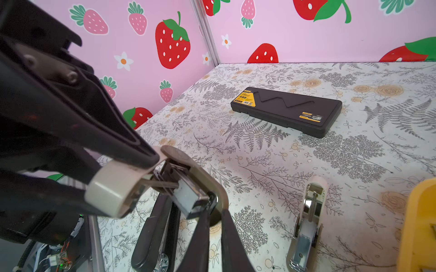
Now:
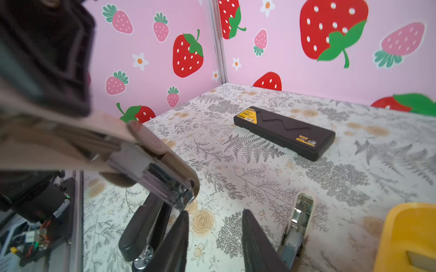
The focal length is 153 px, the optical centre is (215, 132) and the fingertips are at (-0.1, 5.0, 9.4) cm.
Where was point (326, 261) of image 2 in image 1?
[344, 246]
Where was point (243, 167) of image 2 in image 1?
[247, 157]
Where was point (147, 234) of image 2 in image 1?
[159, 243]
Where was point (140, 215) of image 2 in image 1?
[148, 228]
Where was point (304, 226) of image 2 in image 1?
[317, 215]
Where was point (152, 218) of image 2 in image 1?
[163, 225]
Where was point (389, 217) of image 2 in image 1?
[413, 195]
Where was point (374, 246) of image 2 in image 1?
[395, 224]
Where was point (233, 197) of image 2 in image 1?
[240, 191]
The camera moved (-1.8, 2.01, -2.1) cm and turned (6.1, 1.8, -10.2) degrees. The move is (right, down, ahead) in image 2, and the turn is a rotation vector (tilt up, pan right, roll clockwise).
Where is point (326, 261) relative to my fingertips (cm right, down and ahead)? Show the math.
Match in image 1: (344, 246)
Lens distortion: small
With the camera's turn undone = (344, 246) rotated by (-6.1, -1.8, 10.2) degrees = (323, 293)
Shift in y = 293 - 261 = 32 px
Pixels from centre = 293 - 132 = 161 px
Depth = (focal length * move down - pixels from centre * move ahead) / shift = (153 * 2.01 - 161 * (-2.1)) / 32 = (307.53 - (-338.1)) / 32 = 645.63 / 32 = 20.2 cm
Right of the camera ≈ 14.8 cm
Down from the camera ≈ 16.0 cm
Offset = (right, down, depth) - fingertips = (14.8, 16.0, 20.2) - (-0.1, 5.0, 9.4) = (14.9, 11.0, 10.8) cm
Between the fingers? no
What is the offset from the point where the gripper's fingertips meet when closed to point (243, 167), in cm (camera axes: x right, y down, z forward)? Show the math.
Match in image 1: (247, 157)
Lens distortion: small
With the camera's turn undone = (247, 157) rotated by (-6.1, -1.8, 10.2) degrees = (236, 179)
Shift in y = 179 - 167 = 12 px
Pixels from centre = 179 - 132 = 47 px
Depth = (focal length * move down - pixels from centre * move ahead) / shift = (153 * 2.01 - 47 * (-2.1)) / 12 = (307.53 - (-98.7)) / 12 = 406.23 / 12 = 33.9 cm
Right of the camera ≈ 6.2 cm
Down from the camera ≈ 7.4 cm
Offset = (right, down, depth) - fingertips = (6.2, 7.4, 33.9) - (-0.1, 5.0, 9.4) = (6.3, 2.4, 24.5) cm
Between the fingers? no
